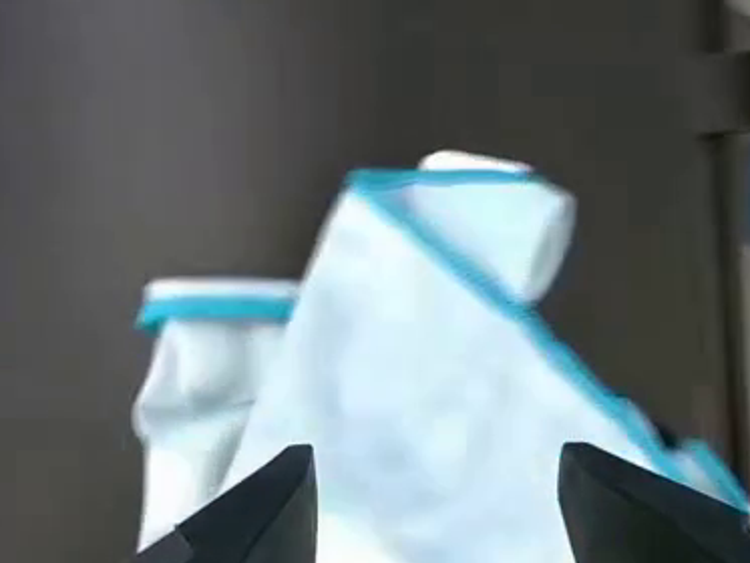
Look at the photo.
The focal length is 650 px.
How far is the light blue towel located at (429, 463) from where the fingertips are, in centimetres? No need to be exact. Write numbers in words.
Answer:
eight centimetres
